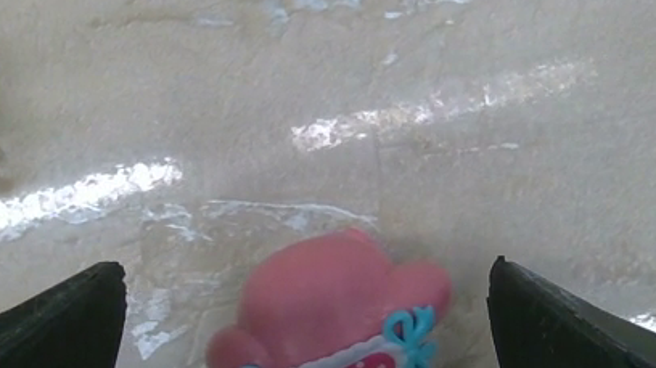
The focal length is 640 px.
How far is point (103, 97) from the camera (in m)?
0.193
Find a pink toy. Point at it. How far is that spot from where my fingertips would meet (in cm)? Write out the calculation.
Where the fingertips would meet: at (304, 277), depth ~ 14.9 cm
Pink toy: at (332, 328), depth ~ 13.1 cm
Forward = object depth - fingertip depth = 13.1 - 14.9 = -1.8 cm
Right of the fingertips ~ 0.6 cm
Down from the fingertips ~ 0.8 cm
Distance = sqrt(forward**2 + right**2 + down**2) = sqrt((-1.8)**2 + 0.6**2 + 0.8**2) = 2.1 cm
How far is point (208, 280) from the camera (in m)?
0.188
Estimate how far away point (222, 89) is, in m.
0.189
